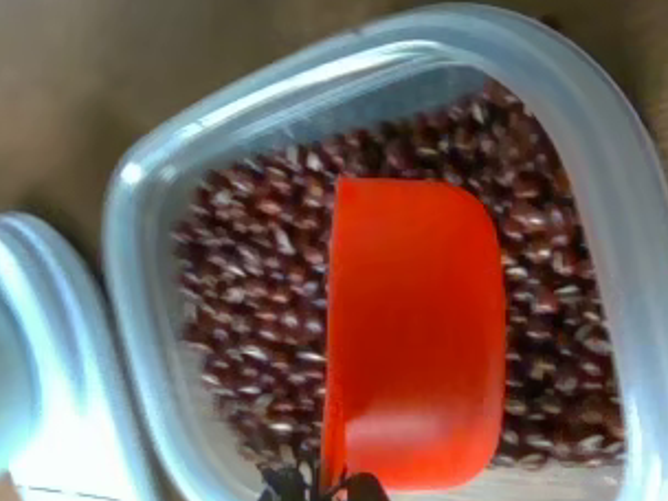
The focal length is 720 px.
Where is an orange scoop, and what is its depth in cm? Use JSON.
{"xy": [414, 403], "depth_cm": 11.4}
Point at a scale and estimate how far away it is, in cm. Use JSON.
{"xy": [82, 466], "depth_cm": 38.6}
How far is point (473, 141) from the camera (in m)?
0.159
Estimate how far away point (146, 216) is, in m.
0.210
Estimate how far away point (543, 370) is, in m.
0.159
